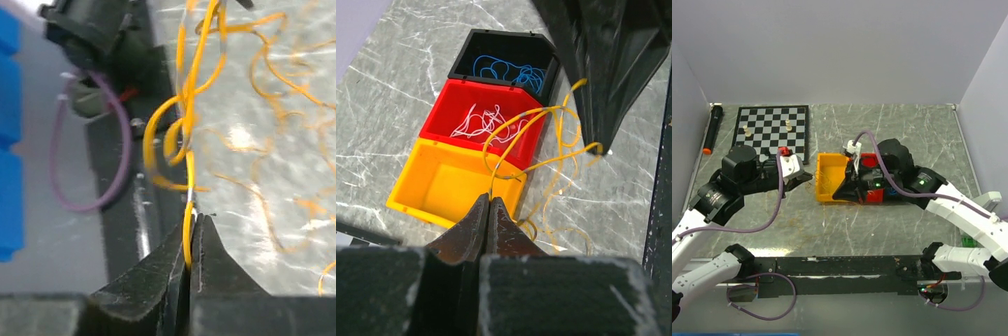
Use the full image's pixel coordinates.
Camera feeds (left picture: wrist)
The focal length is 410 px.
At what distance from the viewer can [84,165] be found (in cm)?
52.2

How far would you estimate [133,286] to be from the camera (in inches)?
3.29

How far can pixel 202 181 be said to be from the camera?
1.458ft

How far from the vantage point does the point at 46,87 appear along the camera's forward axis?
59.4 centimetres

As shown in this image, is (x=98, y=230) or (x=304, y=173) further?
(x=98, y=230)

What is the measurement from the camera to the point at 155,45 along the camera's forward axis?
52.7cm

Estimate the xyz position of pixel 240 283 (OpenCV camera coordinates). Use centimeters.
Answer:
(1.5, 2.4, 8.2)

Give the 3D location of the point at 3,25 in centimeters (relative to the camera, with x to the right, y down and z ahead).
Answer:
(-23.8, -20.8, 61.8)

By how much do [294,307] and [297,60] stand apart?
17.29 inches

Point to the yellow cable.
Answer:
(205, 26)

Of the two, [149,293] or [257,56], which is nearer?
[149,293]

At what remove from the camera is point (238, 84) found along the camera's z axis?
458 mm

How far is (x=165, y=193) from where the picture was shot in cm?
46.0

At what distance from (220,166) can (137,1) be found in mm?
270

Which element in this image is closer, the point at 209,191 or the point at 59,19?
the point at 59,19

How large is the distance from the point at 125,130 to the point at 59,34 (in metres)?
0.130

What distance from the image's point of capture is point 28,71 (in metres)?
0.621

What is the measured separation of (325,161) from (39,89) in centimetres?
41.1
